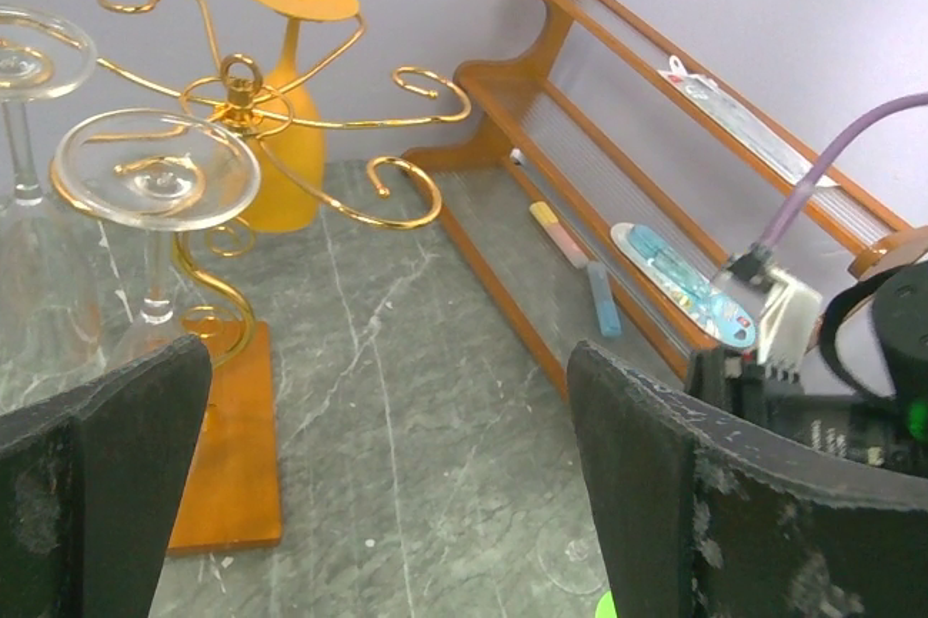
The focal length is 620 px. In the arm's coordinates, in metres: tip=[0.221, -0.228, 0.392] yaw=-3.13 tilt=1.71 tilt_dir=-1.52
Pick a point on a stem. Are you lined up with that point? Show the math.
Stem: pixel (27, 193)
Spot straight below the gripper: below the picture
Gap right in the picture: about -0.159 m
Gap up in the picture: about 0.151 m
Picture right, in the arm's axes = (cos(yaw), sin(yaw)) = (cos(-3.13), sin(-3.13)) = (-1.000, -0.012)
Picture up, in the arm's axes = (-sin(yaw), cos(yaw)) = (0.012, -1.000)
Move = gap right * picture right + gap up * picture up = -0.159 * (-1.000, -0.012) + 0.151 * (0.012, -1.000) = (0.161, -0.149) m
New position = tip + move = (0.221, -0.228) + (0.161, -0.149) = (0.382, -0.377) m
Length of the move = sqrt(0.161^2 + (-0.149)^2) = 0.219 m
Lined up (within 0.02 m)? 0.219 >= 0.02, so no
